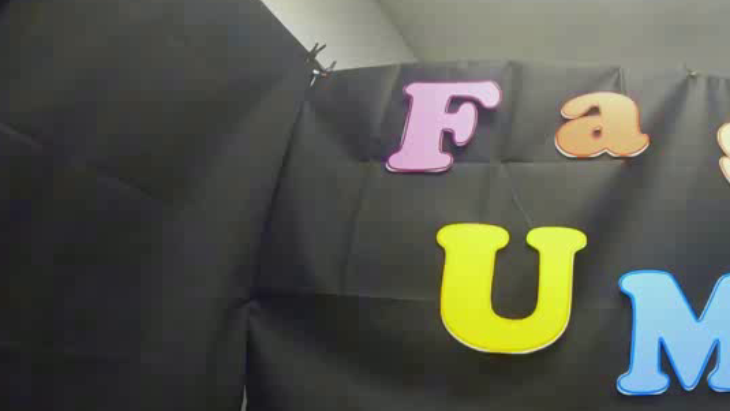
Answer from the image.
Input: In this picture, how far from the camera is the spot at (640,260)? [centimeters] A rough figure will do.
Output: 80 centimeters
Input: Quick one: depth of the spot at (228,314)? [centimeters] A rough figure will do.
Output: 97 centimeters
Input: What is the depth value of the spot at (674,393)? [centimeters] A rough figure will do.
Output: 63 centimeters
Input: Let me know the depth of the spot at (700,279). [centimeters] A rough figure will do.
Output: 73 centimeters
